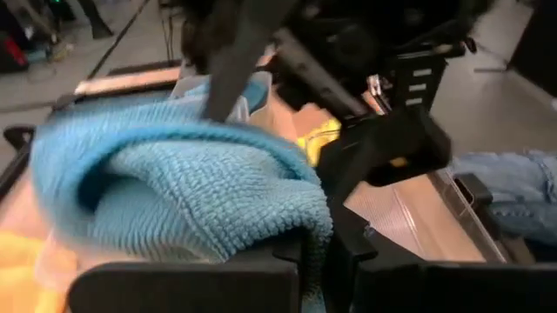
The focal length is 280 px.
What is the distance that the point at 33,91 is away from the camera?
2.71 meters

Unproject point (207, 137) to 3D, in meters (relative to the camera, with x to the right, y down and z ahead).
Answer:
(-0.024, -0.007, 0.092)

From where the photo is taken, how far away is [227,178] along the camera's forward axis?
0.248 ft

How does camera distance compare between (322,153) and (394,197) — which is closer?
(322,153)

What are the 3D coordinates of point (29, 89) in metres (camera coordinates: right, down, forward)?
(-2.479, -0.682, 2.751)

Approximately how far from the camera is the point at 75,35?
3793 millimetres

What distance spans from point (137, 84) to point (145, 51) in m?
2.90

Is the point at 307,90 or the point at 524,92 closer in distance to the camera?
the point at 307,90

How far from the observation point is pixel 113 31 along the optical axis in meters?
3.74

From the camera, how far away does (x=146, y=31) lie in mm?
3685

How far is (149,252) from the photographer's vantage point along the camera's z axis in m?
0.08

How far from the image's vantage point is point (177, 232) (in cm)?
7.8

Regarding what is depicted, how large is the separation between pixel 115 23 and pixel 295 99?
4.79 meters

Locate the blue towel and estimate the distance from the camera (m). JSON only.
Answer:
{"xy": [296, 221], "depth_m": 0.072}

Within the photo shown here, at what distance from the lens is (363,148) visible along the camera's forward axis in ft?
0.47

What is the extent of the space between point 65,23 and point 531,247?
18.120ft

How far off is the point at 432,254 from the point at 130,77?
0.82 metres

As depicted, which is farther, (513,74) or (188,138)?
(513,74)
